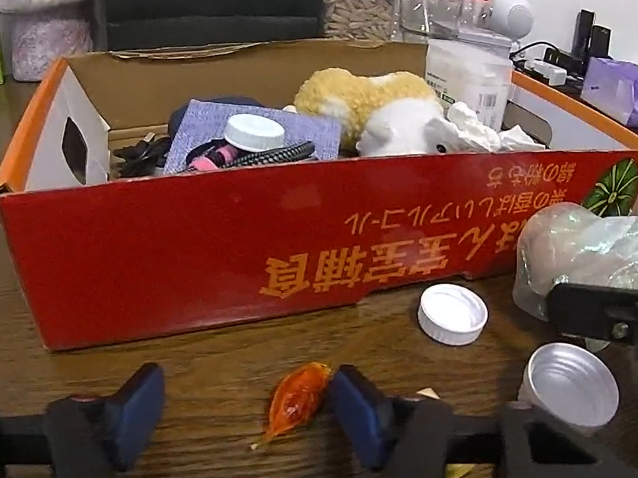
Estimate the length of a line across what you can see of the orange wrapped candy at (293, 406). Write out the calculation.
Physical size ≈ 1.6 cm
Endpoints: (271, 398), (314, 415)
Apparent size = √((314 - 271)² + (415 - 398)²) = 46 px
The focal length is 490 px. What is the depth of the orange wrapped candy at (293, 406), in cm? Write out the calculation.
Depth = focal length × physical size / apparent size = 490 × 1.6 / 46 = 17.0 cm
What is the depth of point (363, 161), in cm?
16.2
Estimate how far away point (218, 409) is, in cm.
16.7
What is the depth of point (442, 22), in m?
0.594
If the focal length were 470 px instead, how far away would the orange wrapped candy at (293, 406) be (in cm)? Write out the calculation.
Depth = focal length × physical size / apparent size = 470 × 1.6 / 46 = 16.3 cm
